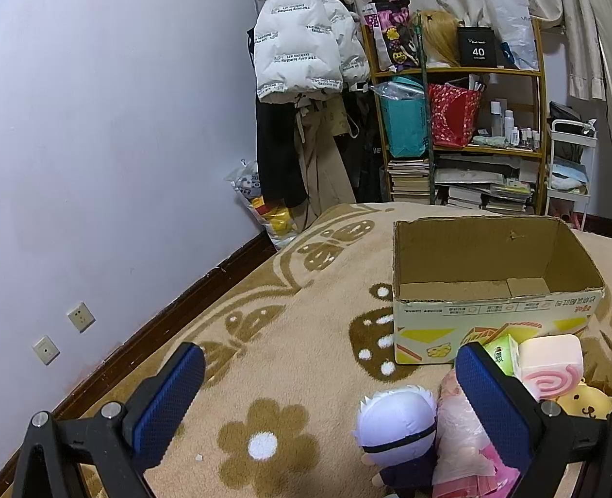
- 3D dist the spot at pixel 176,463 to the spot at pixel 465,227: 45.2 cm
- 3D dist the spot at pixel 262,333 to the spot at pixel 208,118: 106.9 cm
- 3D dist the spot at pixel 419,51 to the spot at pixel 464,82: 21.2 cm
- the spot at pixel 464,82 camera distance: 87.8 cm
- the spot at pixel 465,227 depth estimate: 34.1 cm
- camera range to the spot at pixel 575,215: 96.2 cm
